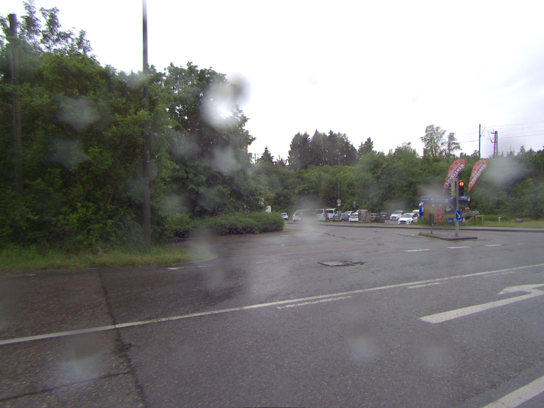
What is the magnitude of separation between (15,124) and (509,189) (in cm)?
5901

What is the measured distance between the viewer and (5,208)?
8.16 m

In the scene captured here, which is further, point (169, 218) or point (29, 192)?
point (169, 218)

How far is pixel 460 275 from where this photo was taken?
7545 millimetres

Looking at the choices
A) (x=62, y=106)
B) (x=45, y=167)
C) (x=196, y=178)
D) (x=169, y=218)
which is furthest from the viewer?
(x=196, y=178)

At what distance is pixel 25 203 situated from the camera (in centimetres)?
842

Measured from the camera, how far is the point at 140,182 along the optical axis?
376 inches

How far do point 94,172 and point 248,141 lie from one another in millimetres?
19151

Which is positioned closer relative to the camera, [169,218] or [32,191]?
[32,191]

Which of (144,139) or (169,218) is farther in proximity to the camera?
(169,218)

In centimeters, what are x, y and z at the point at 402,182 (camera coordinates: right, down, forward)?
(2232, -357, 5743)

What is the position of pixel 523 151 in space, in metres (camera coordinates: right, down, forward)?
(42.93, -8.59, 57.27)

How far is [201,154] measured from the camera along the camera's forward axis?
81.0 feet

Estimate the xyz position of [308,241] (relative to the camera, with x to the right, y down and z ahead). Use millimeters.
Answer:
(1667, 1651, 15204)

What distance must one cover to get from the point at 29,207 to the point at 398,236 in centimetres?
1588

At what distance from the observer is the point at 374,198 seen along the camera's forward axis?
61.1 metres

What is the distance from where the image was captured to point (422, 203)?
109 feet

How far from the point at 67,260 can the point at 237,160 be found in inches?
702

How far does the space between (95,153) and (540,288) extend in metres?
10.1

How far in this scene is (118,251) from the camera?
8.69 m

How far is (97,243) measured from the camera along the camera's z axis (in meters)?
8.75

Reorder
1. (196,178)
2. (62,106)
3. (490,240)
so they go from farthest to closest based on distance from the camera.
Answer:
(196,178) > (490,240) > (62,106)

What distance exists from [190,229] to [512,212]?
155 ft
